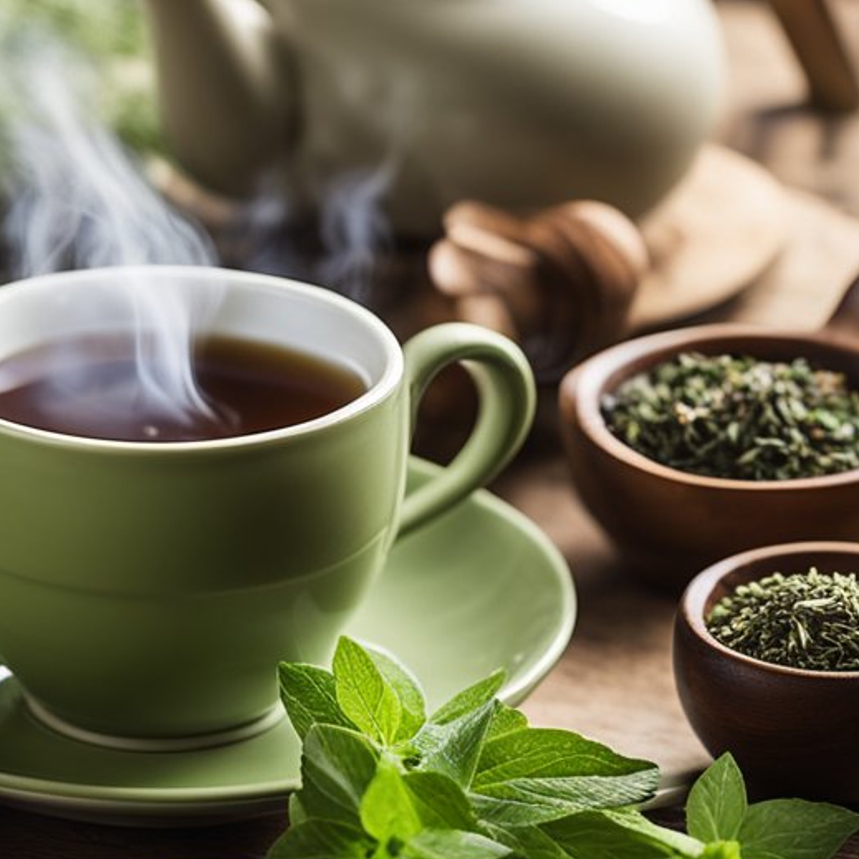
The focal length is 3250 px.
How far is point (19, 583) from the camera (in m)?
0.586
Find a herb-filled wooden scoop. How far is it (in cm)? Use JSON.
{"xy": [768, 419], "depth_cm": 66.8}
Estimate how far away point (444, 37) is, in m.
0.756
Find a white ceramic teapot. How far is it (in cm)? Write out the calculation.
Position in the image: (464, 33)
Endpoints: (156, 47), (833, 22)
Span in the image = √((833 - 156)² + (47 - 22)²) = 677 px
Real span ≈ 16.1 cm
Depth = focal length × real span / span in the image = 3250 × 16.1 / 677 = 77.3 cm
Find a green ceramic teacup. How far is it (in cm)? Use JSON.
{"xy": [186, 522], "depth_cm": 57.1}
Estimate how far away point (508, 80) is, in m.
0.755
